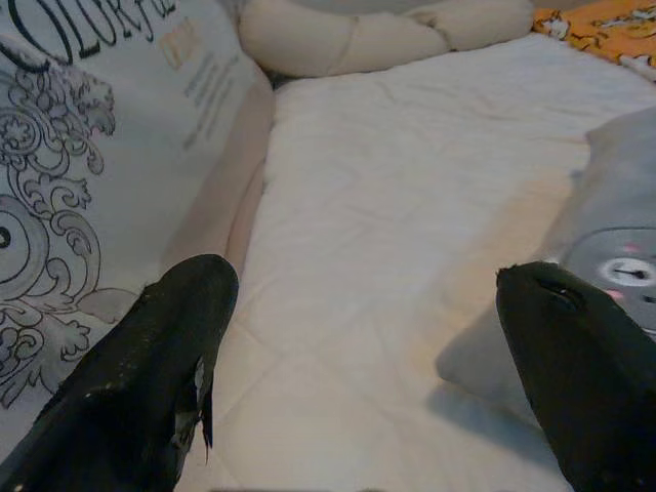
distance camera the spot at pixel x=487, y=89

32.4 inches.

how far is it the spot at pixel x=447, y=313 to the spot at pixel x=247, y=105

22.1 inches.

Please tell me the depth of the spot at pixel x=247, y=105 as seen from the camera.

30.4 inches.

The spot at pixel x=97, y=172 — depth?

13.2 inches.

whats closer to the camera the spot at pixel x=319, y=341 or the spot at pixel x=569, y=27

The spot at pixel x=319, y=341.

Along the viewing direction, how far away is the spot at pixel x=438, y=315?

15.6 inches.

